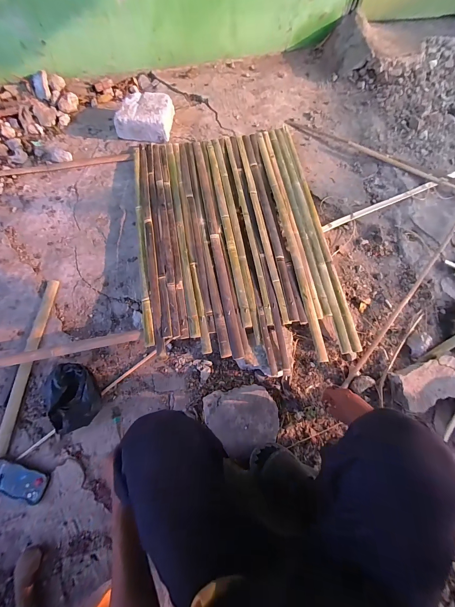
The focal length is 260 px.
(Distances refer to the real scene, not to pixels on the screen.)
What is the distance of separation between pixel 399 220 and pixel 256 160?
664 mm

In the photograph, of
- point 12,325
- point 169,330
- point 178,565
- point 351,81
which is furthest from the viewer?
point 351,81

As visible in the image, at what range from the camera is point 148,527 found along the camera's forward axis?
39.3 cm

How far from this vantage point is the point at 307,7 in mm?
1282

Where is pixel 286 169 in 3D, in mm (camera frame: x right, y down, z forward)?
(253, -573, 1108)

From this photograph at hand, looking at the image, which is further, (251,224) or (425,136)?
(425,136)

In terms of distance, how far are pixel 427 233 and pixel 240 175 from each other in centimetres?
81.7

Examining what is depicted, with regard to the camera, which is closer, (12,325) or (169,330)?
(169,330)

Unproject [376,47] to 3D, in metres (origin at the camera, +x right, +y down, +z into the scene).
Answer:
(0.731, -1.257, 1.275)

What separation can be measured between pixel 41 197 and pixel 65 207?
0.129 metres

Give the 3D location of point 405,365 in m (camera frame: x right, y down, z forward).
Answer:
(0.627, 0.220, 0.915)

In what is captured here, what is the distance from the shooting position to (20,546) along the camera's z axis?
0.720m

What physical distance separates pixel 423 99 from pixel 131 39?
4.785 feet

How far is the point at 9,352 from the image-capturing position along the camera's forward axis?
87.0cm

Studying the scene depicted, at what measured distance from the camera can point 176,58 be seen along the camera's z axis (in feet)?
4.410

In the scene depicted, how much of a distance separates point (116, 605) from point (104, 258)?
0.928 metres

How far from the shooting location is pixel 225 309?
866 millimetres

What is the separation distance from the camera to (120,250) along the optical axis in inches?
39.58

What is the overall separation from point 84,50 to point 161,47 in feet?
1.190

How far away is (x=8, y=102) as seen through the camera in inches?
49.14

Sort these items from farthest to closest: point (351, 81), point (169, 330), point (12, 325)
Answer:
point (351, 81)
point (12, 325)
point (169, 330)

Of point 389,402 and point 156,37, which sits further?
point 156,37

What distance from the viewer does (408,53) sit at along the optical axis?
129.0 cm
